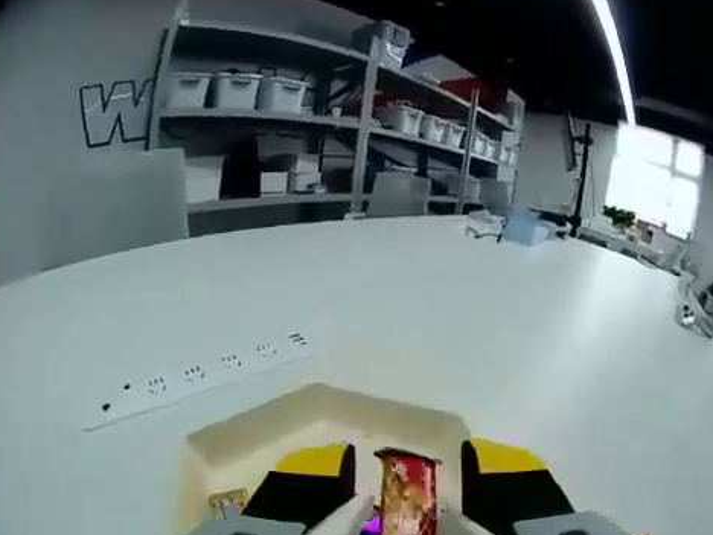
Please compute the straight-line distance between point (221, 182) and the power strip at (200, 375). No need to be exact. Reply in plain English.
The distance of point (221, 182) from the power strip at (200, 375) is about 203 centimetres.

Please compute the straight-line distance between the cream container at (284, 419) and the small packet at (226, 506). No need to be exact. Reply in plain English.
The distance of the cream container at (284, 419) from the small packet at (226, 506) is about 8 centimetres.

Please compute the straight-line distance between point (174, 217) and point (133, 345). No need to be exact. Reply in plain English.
The distance of point (174, 217) from point (133, 345) is about 57 centimetres.

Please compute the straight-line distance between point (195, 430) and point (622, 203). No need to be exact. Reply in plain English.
The distance of point (195, 430) from point (622, 203) is about 560 centimetres.

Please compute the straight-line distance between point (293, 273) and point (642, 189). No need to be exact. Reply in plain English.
The distance of point (293, 273) from point (642, 189) is about 543 centimetres.

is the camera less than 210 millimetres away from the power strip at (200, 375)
no

